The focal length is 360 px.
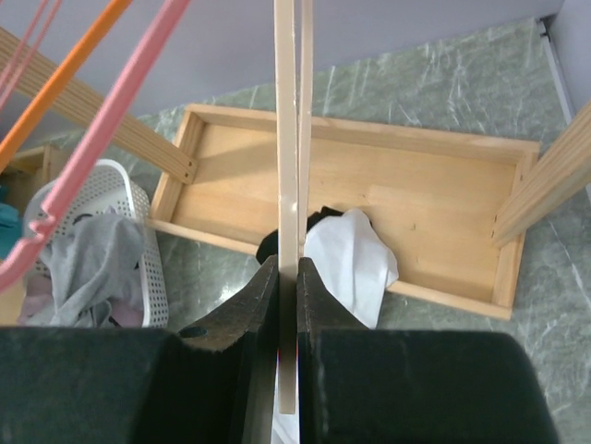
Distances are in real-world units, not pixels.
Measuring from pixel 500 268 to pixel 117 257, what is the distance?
1.744 feet

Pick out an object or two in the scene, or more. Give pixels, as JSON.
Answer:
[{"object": "bare beige wooden hanger", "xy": [287, 139]}]

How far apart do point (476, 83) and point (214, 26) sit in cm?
42.6

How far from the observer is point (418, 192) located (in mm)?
551

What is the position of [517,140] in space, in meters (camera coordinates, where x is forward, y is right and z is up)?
(0.485, 0.291, 0.108)

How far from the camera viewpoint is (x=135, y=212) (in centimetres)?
59.6

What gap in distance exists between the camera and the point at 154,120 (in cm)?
74.8

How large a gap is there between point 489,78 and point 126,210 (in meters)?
0.684

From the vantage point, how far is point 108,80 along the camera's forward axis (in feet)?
2.191

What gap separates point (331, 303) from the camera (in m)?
0.094

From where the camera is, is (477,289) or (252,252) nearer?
(477,289)

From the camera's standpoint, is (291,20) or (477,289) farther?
(477,289)

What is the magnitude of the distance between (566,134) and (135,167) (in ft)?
2.330

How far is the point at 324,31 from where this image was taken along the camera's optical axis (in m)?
0.590

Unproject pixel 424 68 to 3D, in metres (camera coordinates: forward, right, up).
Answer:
(0.606, 0.205, 0.254)

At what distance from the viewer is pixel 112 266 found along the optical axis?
50.0 centimetres

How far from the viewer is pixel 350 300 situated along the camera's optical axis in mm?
481
